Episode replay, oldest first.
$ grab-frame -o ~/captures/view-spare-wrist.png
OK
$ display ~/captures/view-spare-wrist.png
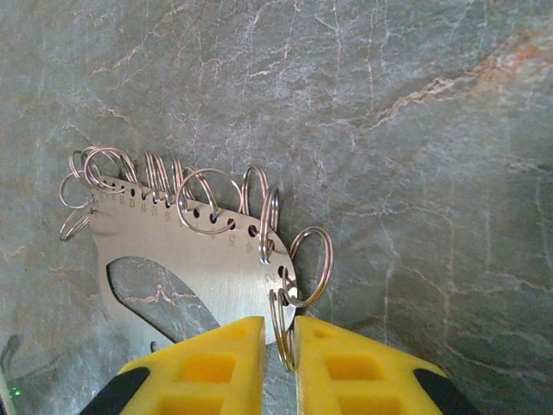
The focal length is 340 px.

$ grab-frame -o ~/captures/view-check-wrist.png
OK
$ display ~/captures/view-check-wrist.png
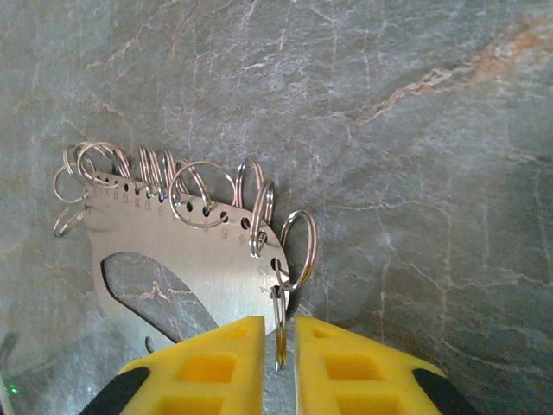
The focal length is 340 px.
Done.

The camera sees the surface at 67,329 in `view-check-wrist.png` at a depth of 22 cm.
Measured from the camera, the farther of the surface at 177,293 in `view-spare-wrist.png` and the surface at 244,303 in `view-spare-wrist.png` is the surface at 177,293 in `view-spare-wrist.png`.
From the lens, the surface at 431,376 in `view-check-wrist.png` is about 6 cm away.
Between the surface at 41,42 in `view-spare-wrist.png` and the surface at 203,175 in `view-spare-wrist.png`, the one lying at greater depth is the surface at 41,42 in `view-spare-wrist.png`.
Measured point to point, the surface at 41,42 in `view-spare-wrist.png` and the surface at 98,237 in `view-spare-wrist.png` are 17 cm apart.
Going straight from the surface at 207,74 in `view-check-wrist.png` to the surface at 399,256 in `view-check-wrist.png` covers 9 cm.
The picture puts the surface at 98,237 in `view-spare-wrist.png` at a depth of 19 cm.
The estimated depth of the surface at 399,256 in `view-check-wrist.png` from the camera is 8 cm.
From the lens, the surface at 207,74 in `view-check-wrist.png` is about 13 cm away.
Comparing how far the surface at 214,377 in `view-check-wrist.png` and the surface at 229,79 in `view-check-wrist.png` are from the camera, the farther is the surface at 229,79 in `view-check-wrist.png`.
